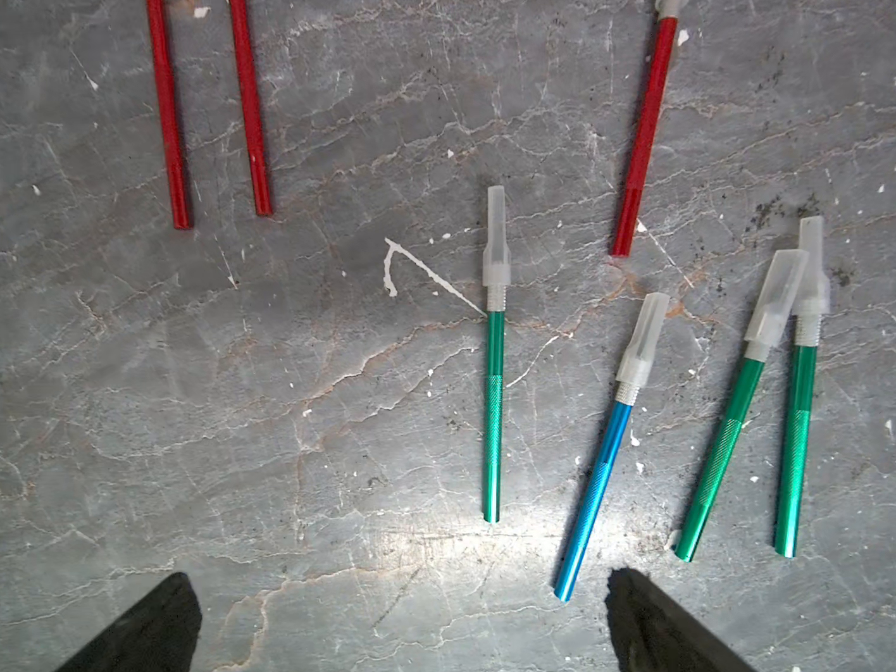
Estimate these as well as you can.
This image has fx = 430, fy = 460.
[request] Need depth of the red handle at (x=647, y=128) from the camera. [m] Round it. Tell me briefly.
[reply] The depth of the red handle at (x=647, y=128) is 0.19m.
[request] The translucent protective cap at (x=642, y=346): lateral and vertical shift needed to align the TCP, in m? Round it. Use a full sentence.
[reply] To aim the arm at the translucent protective cap at (x=642, y=346), jog it 0.11m right and 0.01m up.
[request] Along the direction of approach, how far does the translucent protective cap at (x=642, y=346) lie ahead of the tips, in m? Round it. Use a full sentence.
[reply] Projected onto the approach axis, the distance from the fingertips to the translucent protective cap at (x=642, y=346) comes to 0.11m.
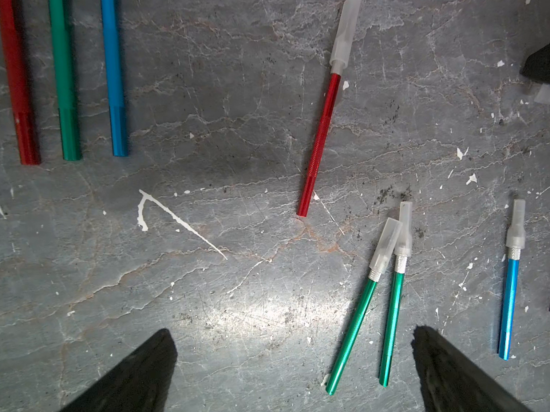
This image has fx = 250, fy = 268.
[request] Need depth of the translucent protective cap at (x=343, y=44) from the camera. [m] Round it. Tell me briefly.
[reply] The depth of the translucent protective cap at (x=343, y=44) is 0.16m.
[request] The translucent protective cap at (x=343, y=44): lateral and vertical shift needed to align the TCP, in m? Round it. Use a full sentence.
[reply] To aim the arm at the translucent protective cap at (x=343, y=44), jog it 0.03m right and 0.11m up.
